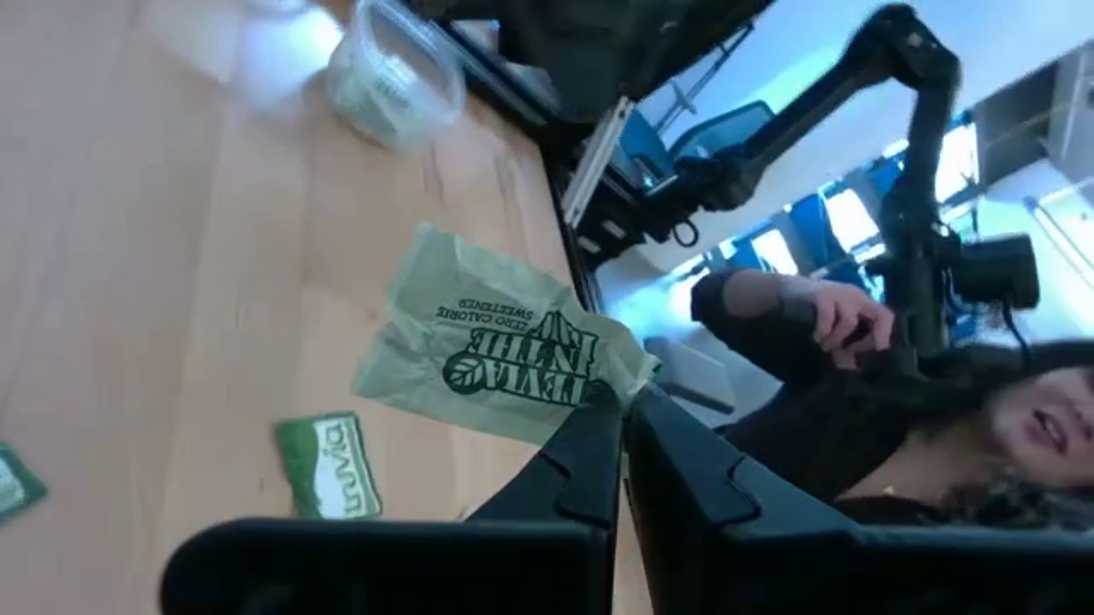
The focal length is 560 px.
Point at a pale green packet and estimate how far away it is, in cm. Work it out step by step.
Position in the image: (496, 342)
Edge pixels: (482, 431), (545, 274)
Size in the image = sqrt((545 - 482)**2 + (431 - 274)**2) = 169 px
Physical size ~ 3.4 cm
Distance = focal length * physical size / size in the image = 560 * 3.4 / 169 = 11.3 cm
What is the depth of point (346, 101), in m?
0.363
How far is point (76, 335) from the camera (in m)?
0.193
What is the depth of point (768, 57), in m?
2.973
